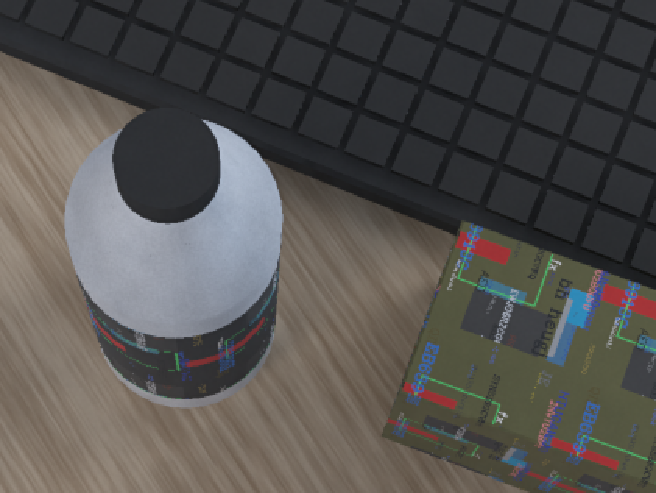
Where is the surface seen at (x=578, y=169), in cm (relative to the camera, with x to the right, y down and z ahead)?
(9.4, -2.9, 65.3)

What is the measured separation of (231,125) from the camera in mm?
655

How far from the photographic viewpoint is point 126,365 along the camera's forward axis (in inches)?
23.45

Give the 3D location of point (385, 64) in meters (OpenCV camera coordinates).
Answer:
(0.022, -0.069, 0.662)

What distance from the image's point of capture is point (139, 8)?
2.179 ft

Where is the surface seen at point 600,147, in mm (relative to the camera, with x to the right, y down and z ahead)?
(102, -37, 656)

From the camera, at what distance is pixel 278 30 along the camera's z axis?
0.667 m

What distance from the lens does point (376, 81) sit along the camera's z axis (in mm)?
659

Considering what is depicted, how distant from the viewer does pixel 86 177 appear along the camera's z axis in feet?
1.713

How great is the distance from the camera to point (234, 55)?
0.660 meters

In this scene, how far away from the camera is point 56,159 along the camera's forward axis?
2.172ft

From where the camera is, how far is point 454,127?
2.150 feet
